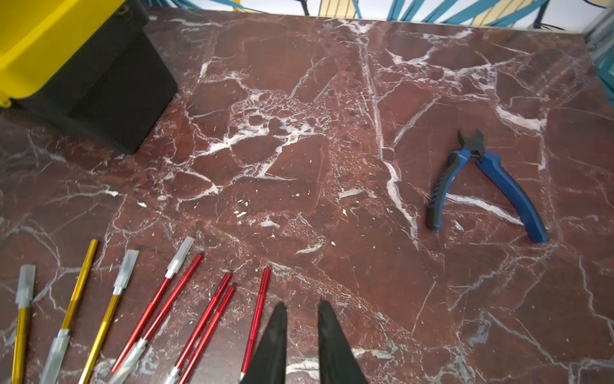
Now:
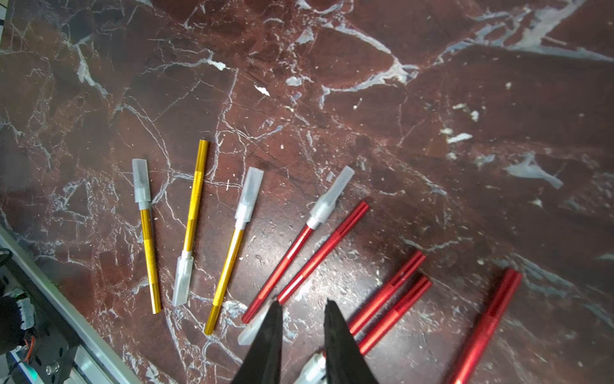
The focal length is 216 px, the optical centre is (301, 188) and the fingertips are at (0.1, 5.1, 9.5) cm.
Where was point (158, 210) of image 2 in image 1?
[38, 306]
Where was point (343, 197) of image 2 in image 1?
[189, 255]
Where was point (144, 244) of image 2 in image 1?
[15, 342]
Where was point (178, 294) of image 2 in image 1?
[47, 377]
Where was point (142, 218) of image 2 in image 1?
[19, 317]
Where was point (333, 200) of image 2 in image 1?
[182, 258]
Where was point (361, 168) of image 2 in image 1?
[199, 237]
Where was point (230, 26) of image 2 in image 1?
[124, 172]
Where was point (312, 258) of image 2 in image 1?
[169, 299]
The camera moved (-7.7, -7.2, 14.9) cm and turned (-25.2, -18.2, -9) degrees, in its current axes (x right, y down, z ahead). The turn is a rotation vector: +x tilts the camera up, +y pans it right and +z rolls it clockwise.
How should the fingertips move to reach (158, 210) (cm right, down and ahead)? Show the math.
In image 1: (38, 306)
Lens distortion: small, but non-square pixels can throw off triangulation
Depth ≈ 21.5 cm
Right of the camera ≈ -14.3 cm
Down from the camera ≈ 2.0 cm
From the fingertips = (right, down, depth) - fingertips = (-14.3, 2.0, 21.5) - (0.1, 5.1, 9.5) = (-14.4, -3.1, 12.0) cm
If I closed now, would that point be between the fingertips? no
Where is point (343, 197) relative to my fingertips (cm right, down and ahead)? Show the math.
In image 1: (189, 255)
Lens distortion: small
With the camera's turn undone = (189, 255) rotated by (25.2, 18.2, 9) degrees = (267, 145)
Shift in x = 267 - 343 = -76 px
Pixels from centre = 267 - 301 = -34 px
Depth = (focal length × move right - pixels from centre × move ahead) / shift = (216 × (-7.7) - (-34) × 14.9) / (-76) = (-1663.2 - (-506.6)) / (-76) = -1156.6 / (-76) = 15.2 cm
Right of the camera = (x - centre x) × depth / focal length = (343 - 301) × 15.2 / 216 = 3.0 cm
Down from the camera = (y - centre y) × depth / focal length = (197 - 188) × 15.2 / 216 = 0.6 cm
From the fingertips = (right, down, depth) - fingertips = (3.0, 0.6, 15.2) - (0.1, 5.1, 9.5) = (2.9, -4.5, 5.7) cm
If I closed now, would that point be between the fingertips? no
